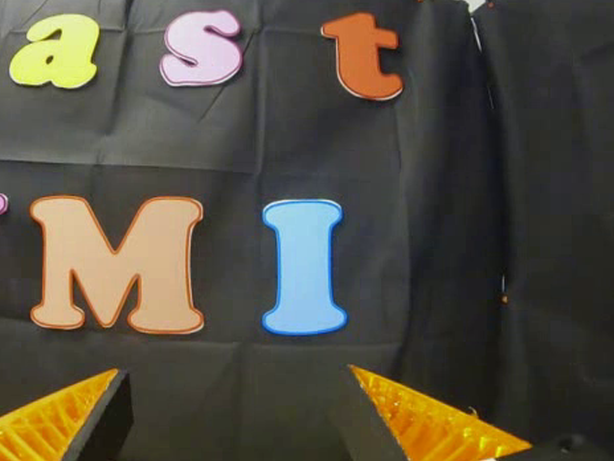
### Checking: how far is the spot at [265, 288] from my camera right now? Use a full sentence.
By my estimate, the spot at [265, 288] is 29.3 inches from the camera.

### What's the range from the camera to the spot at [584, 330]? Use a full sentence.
In camera coordinates, the spot at [584, 330] has a depth of 25.7 inches.

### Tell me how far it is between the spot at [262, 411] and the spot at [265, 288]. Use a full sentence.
A string stretched from the spot at [262, 411] to the spot at [265, 288] would measure 9.8 inches.

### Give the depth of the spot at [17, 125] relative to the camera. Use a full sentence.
The z-distance from the camera to the spot at [17, 125] is 27.9 inches.

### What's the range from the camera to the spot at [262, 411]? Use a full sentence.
In camera coordinates, the spot at [262, 411] has a depth of 27.5 inches.

